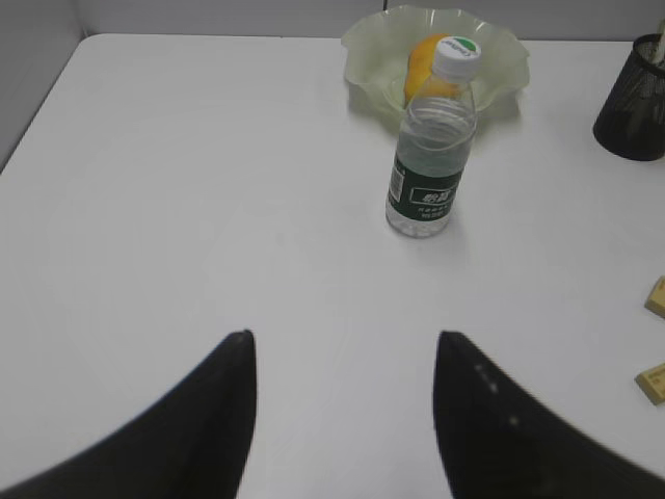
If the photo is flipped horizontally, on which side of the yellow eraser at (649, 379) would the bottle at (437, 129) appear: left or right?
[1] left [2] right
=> [2] right
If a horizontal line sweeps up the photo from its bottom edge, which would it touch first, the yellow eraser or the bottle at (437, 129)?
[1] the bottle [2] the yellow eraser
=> [2] the yellow eraser
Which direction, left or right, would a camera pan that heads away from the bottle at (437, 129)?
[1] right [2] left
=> [2] left
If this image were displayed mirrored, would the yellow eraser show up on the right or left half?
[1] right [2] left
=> [2] left
